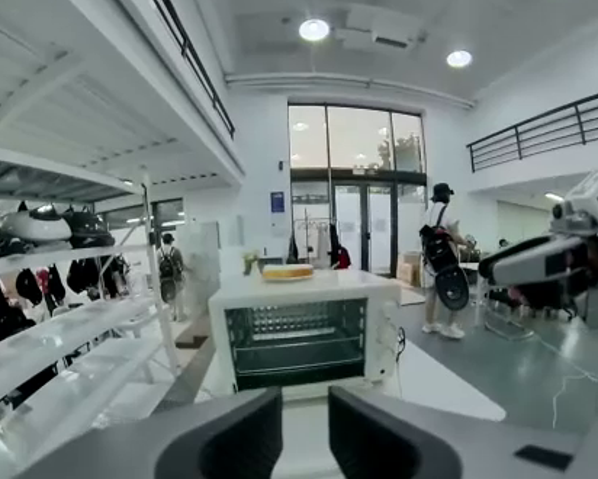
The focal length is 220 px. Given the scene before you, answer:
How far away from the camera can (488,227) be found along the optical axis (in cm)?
496.5

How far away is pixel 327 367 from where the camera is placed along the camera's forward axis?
45.1 centimetres

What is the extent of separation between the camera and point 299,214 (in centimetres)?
489.5

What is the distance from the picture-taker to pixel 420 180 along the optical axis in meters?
5.142

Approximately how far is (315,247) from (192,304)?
277.4 centimetres

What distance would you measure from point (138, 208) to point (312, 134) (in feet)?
14.321

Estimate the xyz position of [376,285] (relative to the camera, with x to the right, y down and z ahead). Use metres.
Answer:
(0.170, 0.097, 0.452)

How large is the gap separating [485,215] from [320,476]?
23.033 feet

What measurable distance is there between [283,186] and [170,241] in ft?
8.239

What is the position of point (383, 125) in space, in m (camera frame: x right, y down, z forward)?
(2.067, -2.911, 5.127)

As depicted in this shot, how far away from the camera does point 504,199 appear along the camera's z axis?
187.50 inches

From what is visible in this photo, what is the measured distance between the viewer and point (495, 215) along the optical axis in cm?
497.6

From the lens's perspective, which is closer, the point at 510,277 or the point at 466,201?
the point at 510,277

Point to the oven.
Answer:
[296,340]

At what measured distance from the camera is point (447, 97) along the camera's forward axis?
14.959ft

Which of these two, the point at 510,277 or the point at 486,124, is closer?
the point at 510,277

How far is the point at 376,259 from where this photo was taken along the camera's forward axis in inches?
200.60

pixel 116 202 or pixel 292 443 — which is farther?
pixel 116 202
